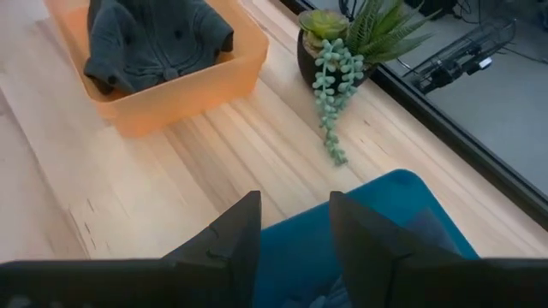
Q: From where this photo was taken, how far away is the spot at pixel (x=513, y=133)?
A: 162.1 cm
Q: From where this photo was taken, how far away is the spot at pixel (x=300, y=52)?
A: 33.0 cm
Q: From where this photo was taken, how far away is the spot at pixel (x=400, y=283)?
A: 6.0 cm
